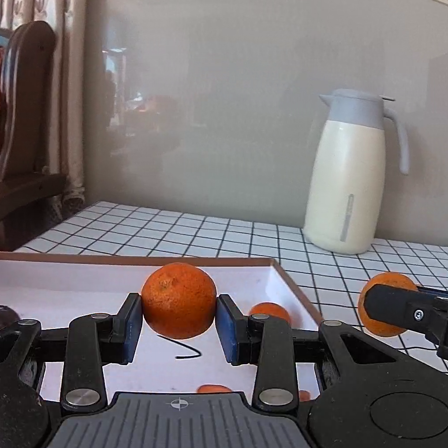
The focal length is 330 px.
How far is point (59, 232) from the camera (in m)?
0.524
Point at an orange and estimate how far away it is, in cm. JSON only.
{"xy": [178, 296], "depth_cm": 13.5}
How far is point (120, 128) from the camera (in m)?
0.685
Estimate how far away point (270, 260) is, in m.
0.368
